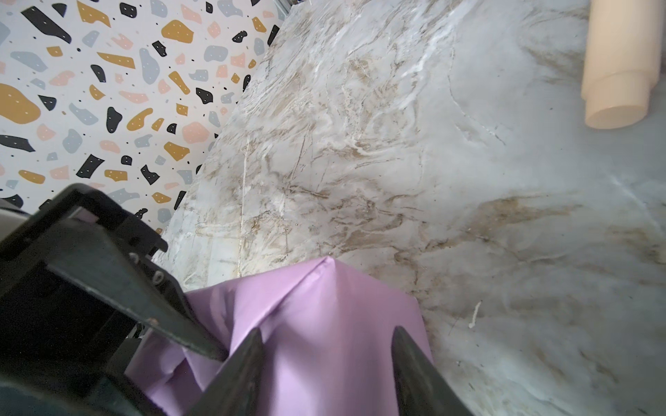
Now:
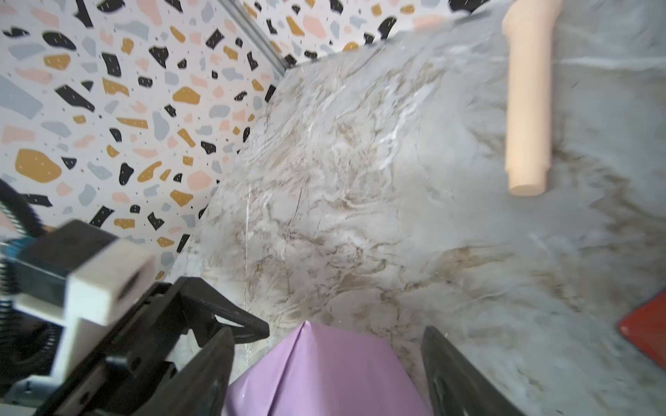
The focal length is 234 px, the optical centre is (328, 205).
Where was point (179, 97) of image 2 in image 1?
[169, 33]
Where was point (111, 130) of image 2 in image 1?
[93, 67]
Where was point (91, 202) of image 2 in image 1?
[77, 150]
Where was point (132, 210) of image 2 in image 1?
[123, 161]
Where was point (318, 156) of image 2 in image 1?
[325, 99]
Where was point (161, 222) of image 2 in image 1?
[156, 176]
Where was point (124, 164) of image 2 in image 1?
[110, 109]
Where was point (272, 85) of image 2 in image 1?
[275, 25]
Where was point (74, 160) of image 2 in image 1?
[53, 100]
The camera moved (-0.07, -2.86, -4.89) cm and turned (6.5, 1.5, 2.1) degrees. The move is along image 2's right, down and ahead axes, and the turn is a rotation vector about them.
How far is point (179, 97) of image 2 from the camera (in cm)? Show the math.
Match in image 1: (169, 33)
Lens distortion: small, but non-square pixels can throw off triangulation
Estimated depth ≈ 60.0 cm
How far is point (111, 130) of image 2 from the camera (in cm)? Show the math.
Match in image 1: (93, 67)
Lens distortion: small, but non-square pixels can throw off triangulation
Estimated depth ≈ 53.2 cm
